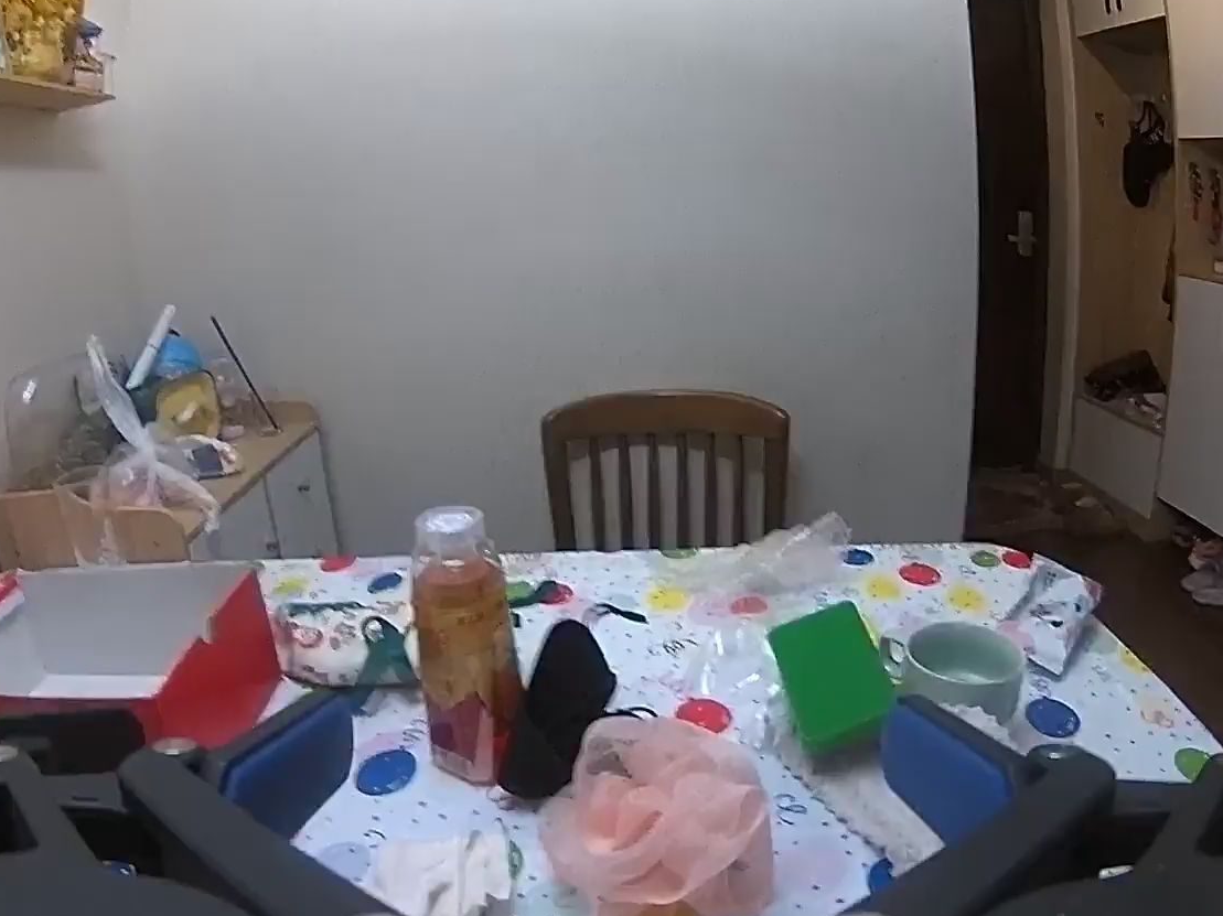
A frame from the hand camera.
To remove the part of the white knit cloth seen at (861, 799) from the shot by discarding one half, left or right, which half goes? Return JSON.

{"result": "right"}

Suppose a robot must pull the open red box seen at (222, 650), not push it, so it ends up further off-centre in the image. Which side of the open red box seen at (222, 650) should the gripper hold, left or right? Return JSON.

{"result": "left"}

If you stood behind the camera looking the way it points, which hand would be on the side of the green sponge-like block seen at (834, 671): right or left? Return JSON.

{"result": "right"}

